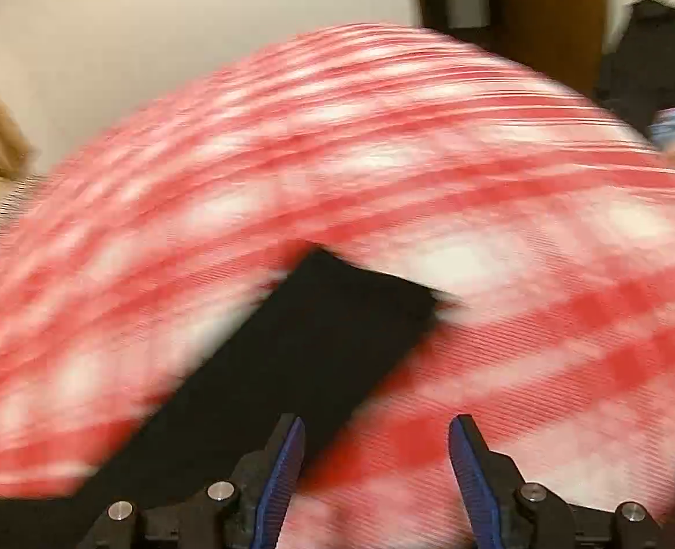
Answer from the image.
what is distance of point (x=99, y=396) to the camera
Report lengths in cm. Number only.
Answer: 25.5
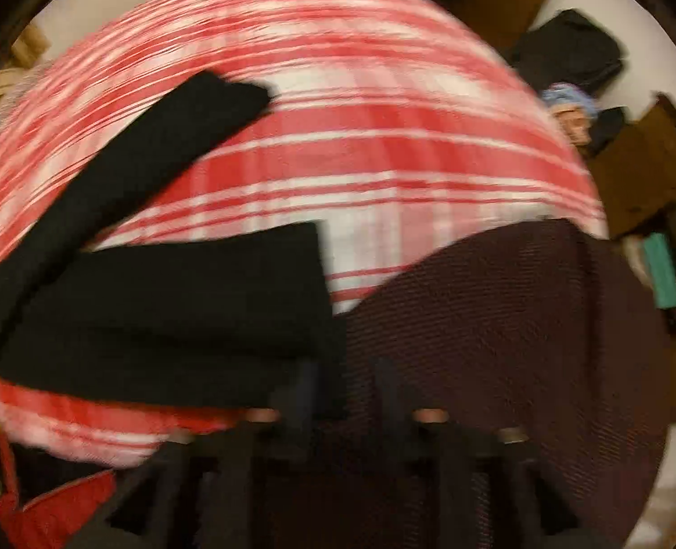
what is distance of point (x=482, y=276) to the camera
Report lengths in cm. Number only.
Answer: 15.4
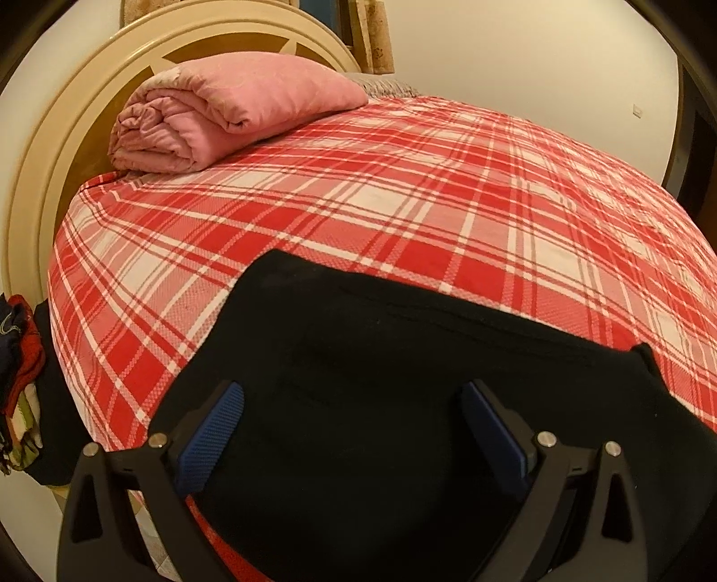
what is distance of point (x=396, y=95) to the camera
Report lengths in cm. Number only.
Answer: 86.1
